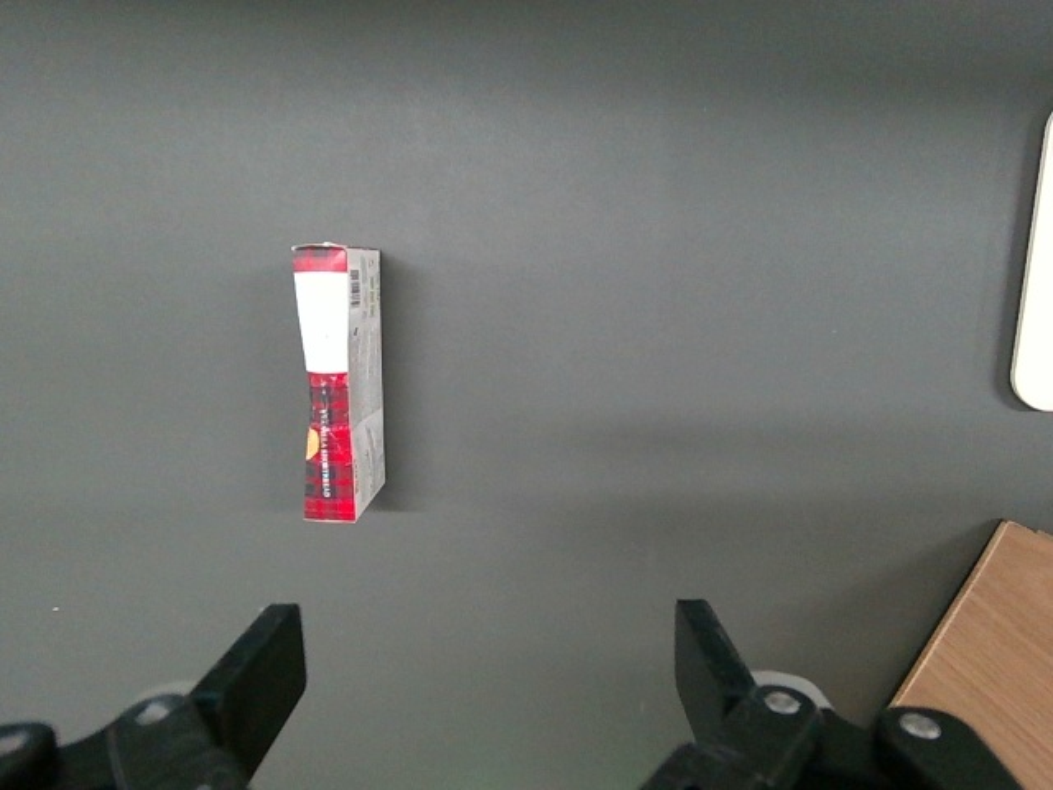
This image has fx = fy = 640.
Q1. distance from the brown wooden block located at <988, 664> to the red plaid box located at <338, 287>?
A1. 62.0 centimeters.

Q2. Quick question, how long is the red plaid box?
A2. 20.3 centimeters.

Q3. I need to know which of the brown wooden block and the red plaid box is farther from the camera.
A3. The brown wooden block.

